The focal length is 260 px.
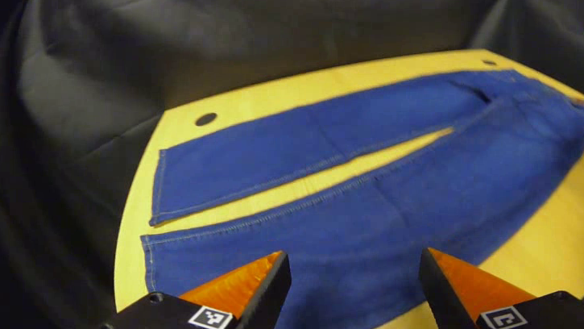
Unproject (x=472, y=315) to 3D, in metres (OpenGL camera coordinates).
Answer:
(0.058, -0.064, -0.059)

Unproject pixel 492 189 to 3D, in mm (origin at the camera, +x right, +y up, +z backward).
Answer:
(226, -37, -229)

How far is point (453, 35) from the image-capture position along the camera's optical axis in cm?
57.9

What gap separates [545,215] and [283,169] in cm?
33.6

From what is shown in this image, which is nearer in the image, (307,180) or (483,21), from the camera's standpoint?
(307,180)

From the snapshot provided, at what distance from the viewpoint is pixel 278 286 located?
0.121 meters

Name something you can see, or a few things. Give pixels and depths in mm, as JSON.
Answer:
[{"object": "waist", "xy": [567, 112], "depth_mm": 269}, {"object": "yellow table", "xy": [567, 240], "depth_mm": 140}, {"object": "cuffs", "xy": [151, 253], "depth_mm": 266}]

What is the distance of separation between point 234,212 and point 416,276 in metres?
0.217

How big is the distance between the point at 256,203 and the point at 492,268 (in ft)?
0.883

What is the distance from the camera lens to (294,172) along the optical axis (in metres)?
0.337

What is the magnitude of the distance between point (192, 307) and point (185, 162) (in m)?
0.355

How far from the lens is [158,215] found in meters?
0.317

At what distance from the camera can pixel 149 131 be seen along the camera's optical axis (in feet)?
1.935

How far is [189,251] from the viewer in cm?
26.2

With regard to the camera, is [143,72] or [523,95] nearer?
[523,95]

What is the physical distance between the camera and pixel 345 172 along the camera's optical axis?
1.044ft

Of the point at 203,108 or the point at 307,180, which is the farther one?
the point at 203,108

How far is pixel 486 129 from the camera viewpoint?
310 millimetres
